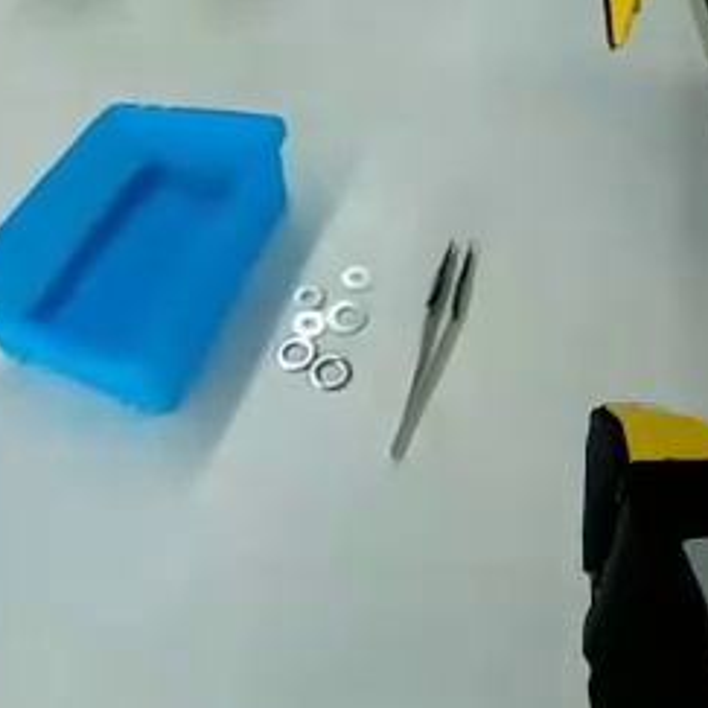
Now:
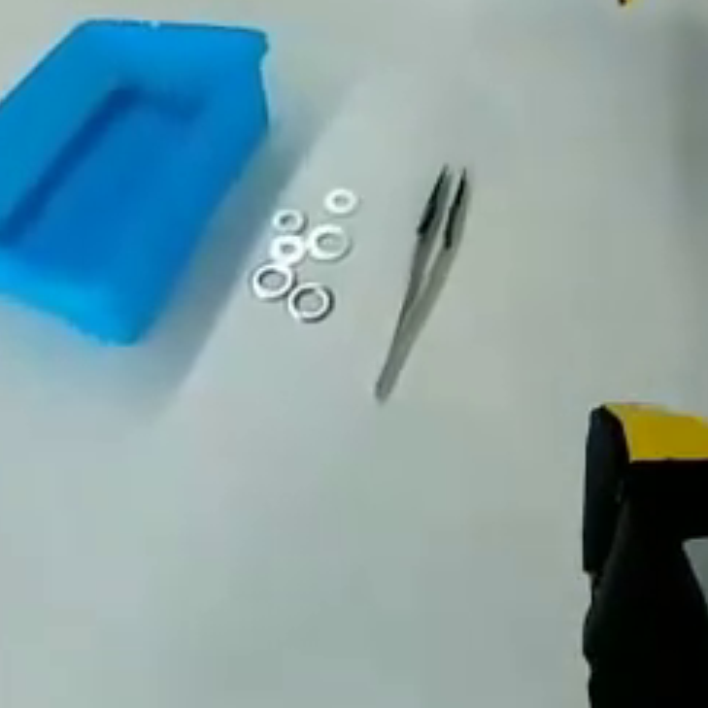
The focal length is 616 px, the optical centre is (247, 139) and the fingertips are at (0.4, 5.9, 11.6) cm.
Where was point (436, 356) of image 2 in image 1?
[446, 419]
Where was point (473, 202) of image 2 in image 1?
[478, 275]
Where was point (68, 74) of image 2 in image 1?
[97, 157]
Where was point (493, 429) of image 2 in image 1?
[499, 482]
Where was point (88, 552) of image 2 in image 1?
[128, 602]
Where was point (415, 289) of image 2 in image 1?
[425, 359]
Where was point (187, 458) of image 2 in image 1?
[220, 518]
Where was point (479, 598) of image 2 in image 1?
[487, 634]
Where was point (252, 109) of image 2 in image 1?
[271, 191]
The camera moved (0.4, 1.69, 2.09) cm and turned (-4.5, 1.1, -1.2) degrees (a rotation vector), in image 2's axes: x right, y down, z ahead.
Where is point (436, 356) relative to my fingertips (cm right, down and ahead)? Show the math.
In image 1: (446, 419)
Lens distortion: too large to triangulate
Depth ≈ 21.5 cm
Right of the camera ≈ 7.1 cm
Down from the camera ≈ 8.2 cm
Offset = (right, down, depth) − fingertips = (7.1, 8.2, 21.5) − (0.4, 5.9, 11.6) = (6.7, 2.3, 9.9) cm
If I closed now, would that point be between the fingertips? no
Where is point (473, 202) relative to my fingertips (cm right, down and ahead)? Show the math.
In image 1: (478, 275)
Lens distortion: too large to triangulate
Depth ≈ 26.7 cm
Right of the camera ≈ 10.3 cm
Down from the camera ≈ 2.9 cm
Offset = (right, down, depth) − fingertips = (10.3, 2.9, 26.7) − (0.4, 5.9, 11.6) = (9.9, -3.0, 15.1) cm
If I closed now, would that point be between the fingertips? no
